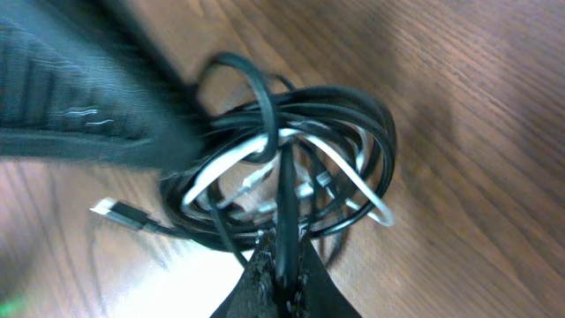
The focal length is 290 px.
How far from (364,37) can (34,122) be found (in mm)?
236

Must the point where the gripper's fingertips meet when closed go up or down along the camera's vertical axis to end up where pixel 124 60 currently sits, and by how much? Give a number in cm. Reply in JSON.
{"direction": "up", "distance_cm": 5.8}

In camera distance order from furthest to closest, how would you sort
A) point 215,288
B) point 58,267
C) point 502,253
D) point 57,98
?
point 58,267, point 215,288, point 502,253, point 57,98

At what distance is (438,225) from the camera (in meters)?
0.199

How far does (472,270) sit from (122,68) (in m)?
0.226

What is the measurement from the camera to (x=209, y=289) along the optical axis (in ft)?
0.757

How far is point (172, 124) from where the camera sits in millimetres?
72

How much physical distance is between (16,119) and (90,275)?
0.832 feet

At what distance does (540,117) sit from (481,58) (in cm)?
5.8

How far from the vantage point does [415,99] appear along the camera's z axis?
221 millimetres

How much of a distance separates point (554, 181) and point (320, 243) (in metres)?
0.161

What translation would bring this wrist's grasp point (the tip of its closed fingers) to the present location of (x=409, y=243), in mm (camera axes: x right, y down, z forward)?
(91, 26, 106)

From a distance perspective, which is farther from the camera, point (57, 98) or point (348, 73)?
point (348, 73)

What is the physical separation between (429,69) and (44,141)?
24.1 cm

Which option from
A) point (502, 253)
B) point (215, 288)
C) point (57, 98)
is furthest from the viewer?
point (215, 288)

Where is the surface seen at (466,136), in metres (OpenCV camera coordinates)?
(0.135, -0.015, 0.206)

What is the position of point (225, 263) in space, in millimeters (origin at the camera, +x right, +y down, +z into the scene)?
(-44, 86, 232)

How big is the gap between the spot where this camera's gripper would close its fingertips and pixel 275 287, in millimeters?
28

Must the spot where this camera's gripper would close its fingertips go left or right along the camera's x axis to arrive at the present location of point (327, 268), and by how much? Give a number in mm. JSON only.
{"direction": "right", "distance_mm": 36}

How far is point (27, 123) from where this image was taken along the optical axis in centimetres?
6.7

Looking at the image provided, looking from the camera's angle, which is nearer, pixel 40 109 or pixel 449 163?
pixel 40 109

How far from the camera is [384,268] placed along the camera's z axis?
0.202m

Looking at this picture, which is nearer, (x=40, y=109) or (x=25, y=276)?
(x=40, y=109)

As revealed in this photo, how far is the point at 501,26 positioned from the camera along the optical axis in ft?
0.707

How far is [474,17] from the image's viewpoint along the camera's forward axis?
222 millimetres

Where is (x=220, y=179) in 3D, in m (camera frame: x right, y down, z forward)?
(-0.051, 0.019, 0.247)

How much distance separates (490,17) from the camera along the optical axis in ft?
0.719
